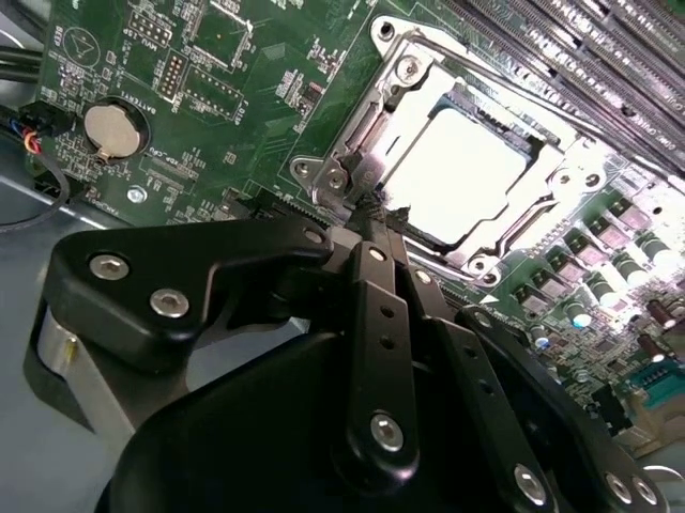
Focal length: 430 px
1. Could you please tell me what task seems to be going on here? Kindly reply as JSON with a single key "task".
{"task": "working on the CPU socket area of a computer motherboard with a robotic gripper"}
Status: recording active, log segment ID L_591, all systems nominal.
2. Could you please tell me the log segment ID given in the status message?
The ID is L_591.
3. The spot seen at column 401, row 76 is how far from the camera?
136 millimeters.
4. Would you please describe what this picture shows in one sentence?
A black mechanical gripper reaches over a green circuit board towards a metal-framed processor socket with a bright, shiny centre, with a round coin-cell battery to the left and rows of long slots at the upper right.
